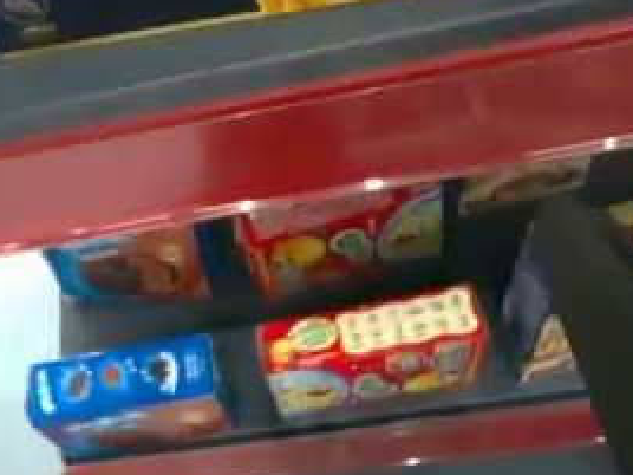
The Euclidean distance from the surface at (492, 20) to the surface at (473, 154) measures 0.04 m.
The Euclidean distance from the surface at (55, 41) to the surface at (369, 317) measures 0.34 m.
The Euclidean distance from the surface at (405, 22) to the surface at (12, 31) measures 0.12 m.
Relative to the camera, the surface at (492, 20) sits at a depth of 0.23 m.
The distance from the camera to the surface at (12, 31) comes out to 0.23 m.
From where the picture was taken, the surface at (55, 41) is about 0.23 m away.
